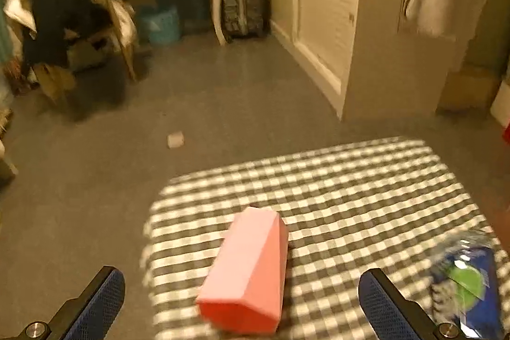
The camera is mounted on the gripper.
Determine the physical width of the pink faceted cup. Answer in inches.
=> ~2 inches
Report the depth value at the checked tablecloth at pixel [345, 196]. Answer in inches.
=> ~12 inches
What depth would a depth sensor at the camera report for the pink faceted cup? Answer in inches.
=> ~8 inches
